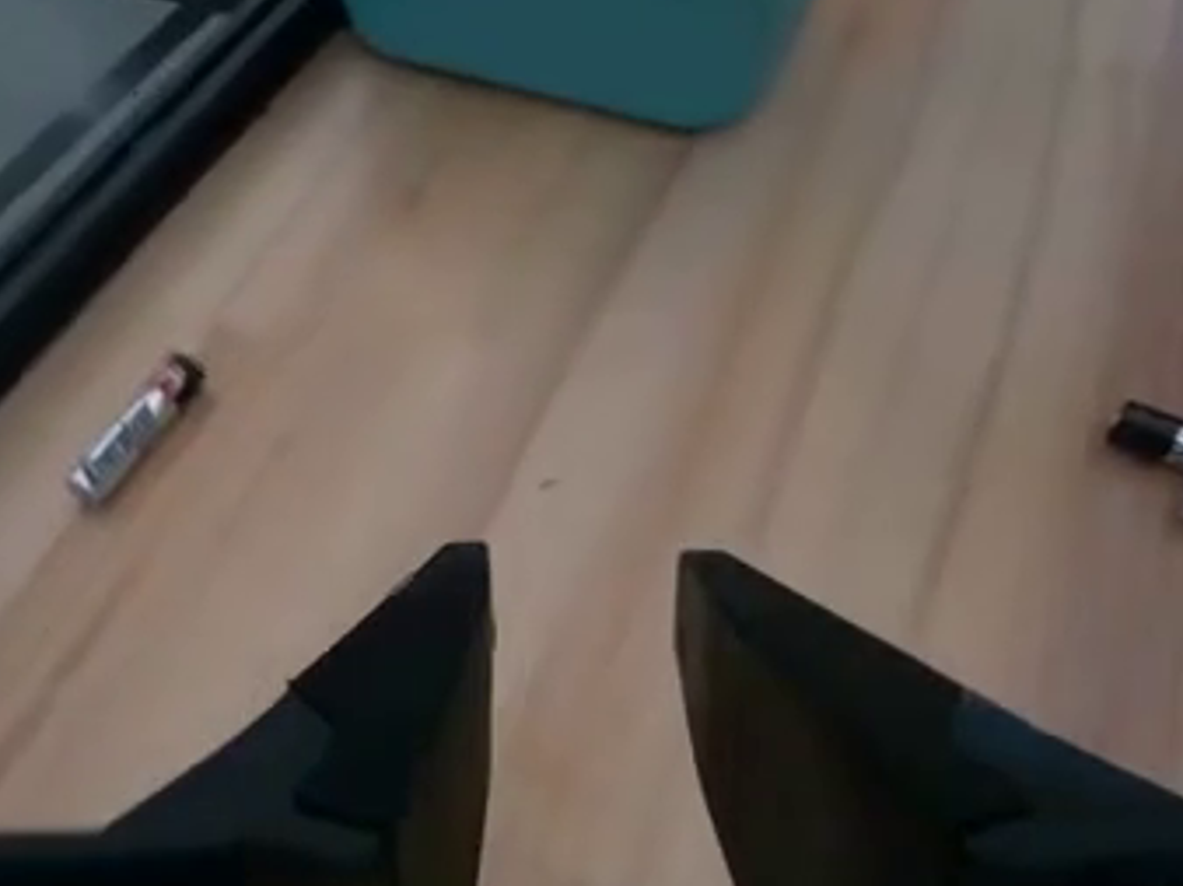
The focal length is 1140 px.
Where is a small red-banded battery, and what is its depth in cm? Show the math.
Pixel: (106, 460)
Opposite edges: (79, 495), (194, 363)
Span in the image = sqrt((194 - 79)^2 + (495 - 363)^2) = 175 px
True span: about 4.2 cm
Distance = focal length * true span / span in the image = 1140 * 4.2 / 175 = 27.4 cm
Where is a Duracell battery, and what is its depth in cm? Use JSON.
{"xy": [1149, 435], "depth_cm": 24.7}
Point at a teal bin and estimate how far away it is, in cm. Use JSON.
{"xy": [645, 36], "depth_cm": 30.6}
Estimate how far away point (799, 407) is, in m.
0.269
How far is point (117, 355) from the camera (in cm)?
29.7
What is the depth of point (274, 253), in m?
0.316
